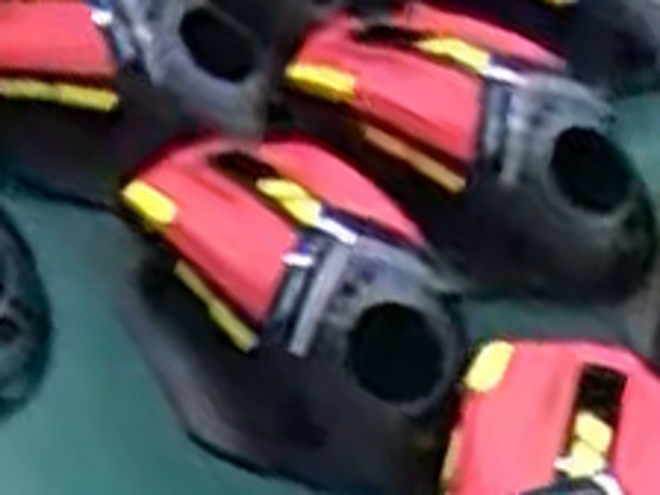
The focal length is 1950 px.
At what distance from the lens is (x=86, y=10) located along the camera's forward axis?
1.880 feet

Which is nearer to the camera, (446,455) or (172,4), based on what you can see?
(446,455)

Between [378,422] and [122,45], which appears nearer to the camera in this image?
[378,422]

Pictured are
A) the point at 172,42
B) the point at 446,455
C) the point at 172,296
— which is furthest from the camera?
the point at 172,42

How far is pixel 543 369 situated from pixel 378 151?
0.095 metres

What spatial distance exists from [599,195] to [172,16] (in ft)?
0.449

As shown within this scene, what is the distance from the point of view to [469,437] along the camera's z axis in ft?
1.549

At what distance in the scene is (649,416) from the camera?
1.628 feet

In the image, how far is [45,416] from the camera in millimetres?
513

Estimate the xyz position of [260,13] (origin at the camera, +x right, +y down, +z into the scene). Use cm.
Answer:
(-2.1, -7.2, 60.8)

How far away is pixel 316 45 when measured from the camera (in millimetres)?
582

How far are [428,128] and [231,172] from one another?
5.7 centimetres

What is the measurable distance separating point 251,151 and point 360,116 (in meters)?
0.033

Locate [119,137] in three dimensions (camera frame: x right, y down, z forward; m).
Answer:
(-0.060, -0.031, 0.561)

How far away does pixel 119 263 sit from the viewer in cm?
53.5

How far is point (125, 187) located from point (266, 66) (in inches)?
2.41

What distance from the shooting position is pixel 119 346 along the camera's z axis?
1.699 feet

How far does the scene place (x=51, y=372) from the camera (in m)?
0.518

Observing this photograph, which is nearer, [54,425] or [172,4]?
[54,425]

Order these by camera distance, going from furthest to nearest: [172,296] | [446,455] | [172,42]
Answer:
[172,42] → [172,296] → [446,455]

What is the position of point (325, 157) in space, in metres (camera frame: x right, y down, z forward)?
(-0.001, -0.025, 0.550)

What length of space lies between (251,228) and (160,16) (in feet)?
0.276

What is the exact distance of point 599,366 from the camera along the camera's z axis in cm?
50.5
